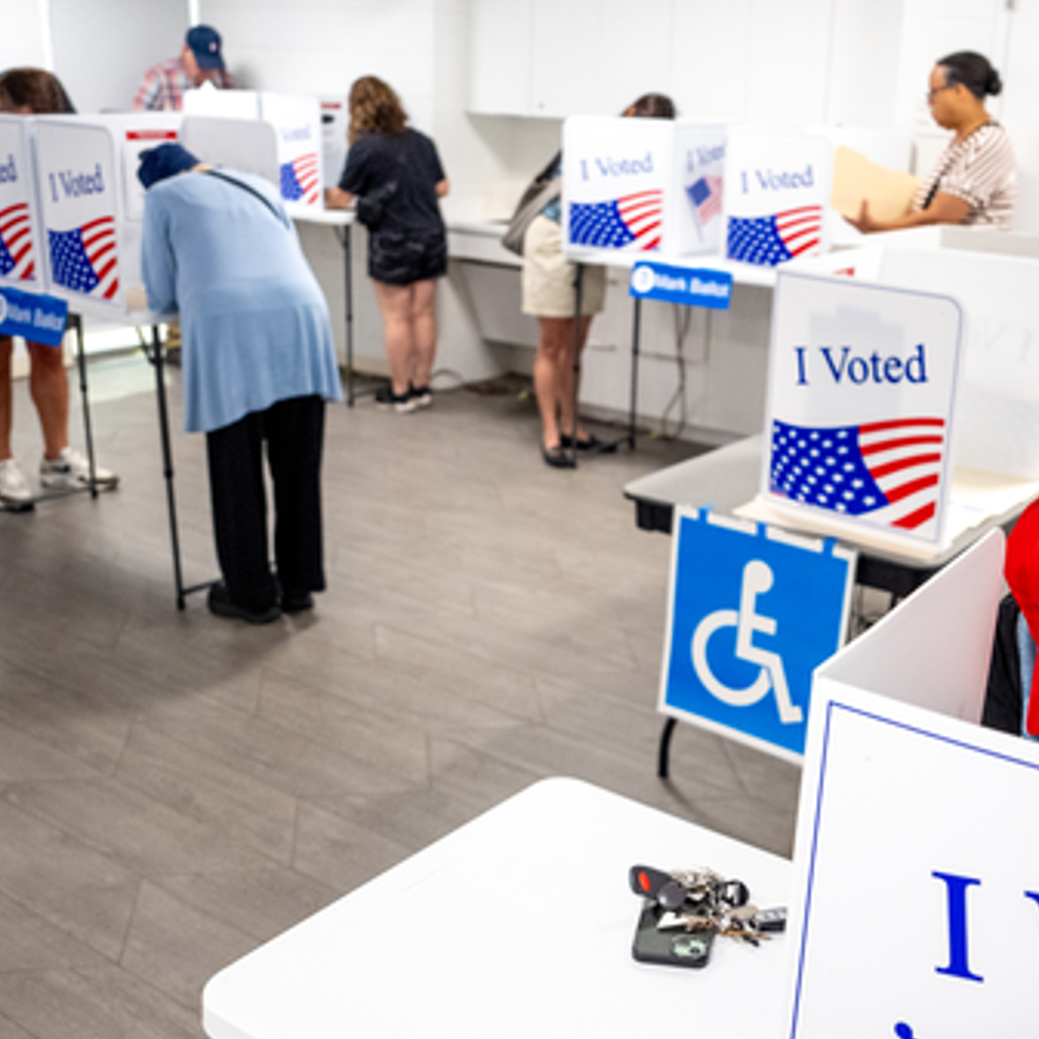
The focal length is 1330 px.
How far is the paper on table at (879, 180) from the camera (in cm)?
479.7
